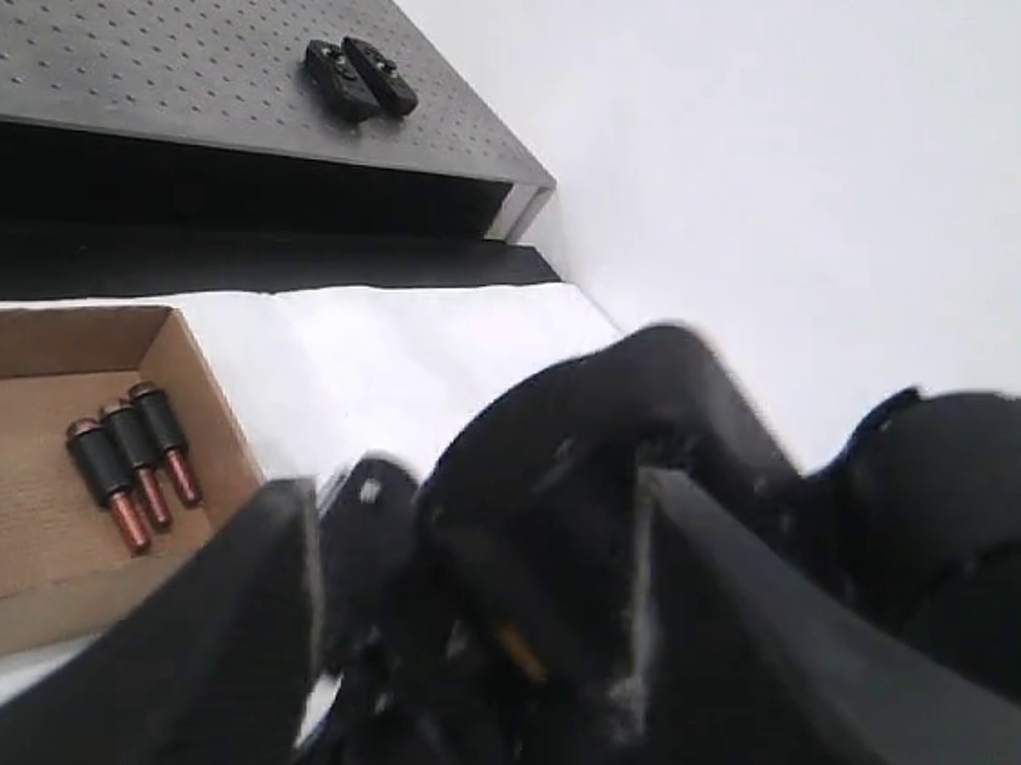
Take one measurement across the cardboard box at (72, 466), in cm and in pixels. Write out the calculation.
True span ≈ 15.9 cm
Endpoints: (72, 309), (72, 635)
Span in the image = 635 - 309 = 326 px
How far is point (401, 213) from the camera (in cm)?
78.7
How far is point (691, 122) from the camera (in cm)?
79.1
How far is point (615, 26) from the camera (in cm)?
83.9
